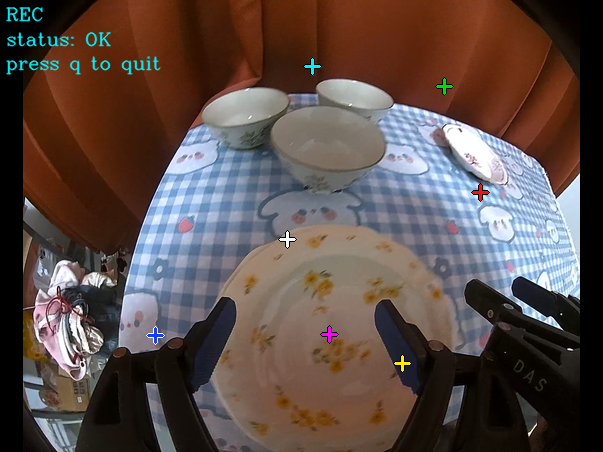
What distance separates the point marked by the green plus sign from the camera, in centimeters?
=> 32.1 cm.
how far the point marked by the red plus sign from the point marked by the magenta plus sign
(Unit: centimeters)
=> 36.0 cm.
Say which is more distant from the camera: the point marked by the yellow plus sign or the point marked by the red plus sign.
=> The point marked by the red plus sign.
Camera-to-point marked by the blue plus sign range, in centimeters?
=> 17.1 cm.
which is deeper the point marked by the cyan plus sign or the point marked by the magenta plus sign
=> The point marked by the cyan plus sign.
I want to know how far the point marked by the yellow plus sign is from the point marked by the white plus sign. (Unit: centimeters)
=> 13.7 cm.
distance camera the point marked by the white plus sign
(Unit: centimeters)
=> 18.5 cm.
